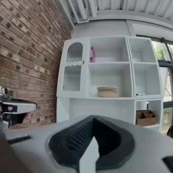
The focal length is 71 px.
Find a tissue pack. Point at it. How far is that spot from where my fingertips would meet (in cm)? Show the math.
Where the fingertips would meet: pixel (92, 114), depth ≈ 10.7 cm
Tissue pack: pixel (109, 91), depth ≈ 62.6 cm
Forward = object depth - fingertip depth = 62.6 - 10.7 = 51.9 cm
Right of the fingertips ≈ 11.5 cm
Down from the fingertips ≈ 4.2 cm
Total distance = √(forward² + right² + down²) = √(51.9² + 11.5² + 4.2²) = 53.3 cm
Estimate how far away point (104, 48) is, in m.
0.867
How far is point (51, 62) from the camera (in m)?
0.698
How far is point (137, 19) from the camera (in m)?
1.075
